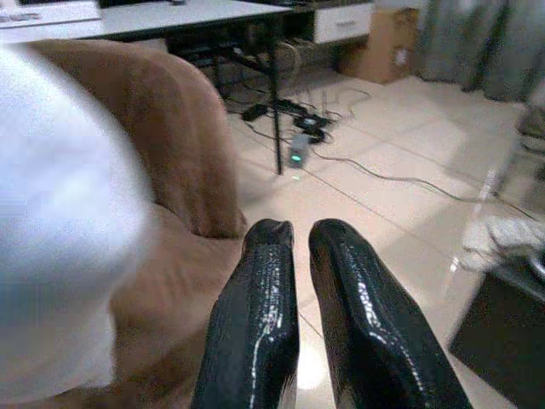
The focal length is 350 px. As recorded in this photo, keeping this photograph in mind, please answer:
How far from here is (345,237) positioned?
0.079m

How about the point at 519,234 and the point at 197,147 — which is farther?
the point at 519,234

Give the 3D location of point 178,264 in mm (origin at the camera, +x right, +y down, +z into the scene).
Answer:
(-176, 122, 667)

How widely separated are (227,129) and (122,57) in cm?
33.3

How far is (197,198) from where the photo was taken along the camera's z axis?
65.8cm

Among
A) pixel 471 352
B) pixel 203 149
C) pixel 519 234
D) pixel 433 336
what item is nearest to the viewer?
pixel 433 336

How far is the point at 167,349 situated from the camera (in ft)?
1.824

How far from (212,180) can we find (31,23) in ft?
3.353

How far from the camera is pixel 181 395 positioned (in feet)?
2.019

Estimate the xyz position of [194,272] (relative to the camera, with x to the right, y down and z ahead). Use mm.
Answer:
(-142, 135, 657)

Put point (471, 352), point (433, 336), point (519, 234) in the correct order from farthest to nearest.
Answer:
point (519, 234) > point (471, 352) > point (433, 336)

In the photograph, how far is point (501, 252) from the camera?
1.056 meters

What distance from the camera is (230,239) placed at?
28.98 inches

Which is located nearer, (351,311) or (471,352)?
(351,311)

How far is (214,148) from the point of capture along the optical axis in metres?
0.651

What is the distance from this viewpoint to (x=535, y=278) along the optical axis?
0.659 m

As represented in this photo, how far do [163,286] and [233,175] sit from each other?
9.59 inches

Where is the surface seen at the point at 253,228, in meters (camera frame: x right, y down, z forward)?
(-0.004, 0.007, 0.090)

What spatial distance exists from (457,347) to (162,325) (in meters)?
0.703

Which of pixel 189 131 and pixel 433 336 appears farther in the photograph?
pixel 189 131

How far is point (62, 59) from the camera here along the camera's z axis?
2.673 ft

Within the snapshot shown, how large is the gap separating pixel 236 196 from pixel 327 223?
1.997 feet
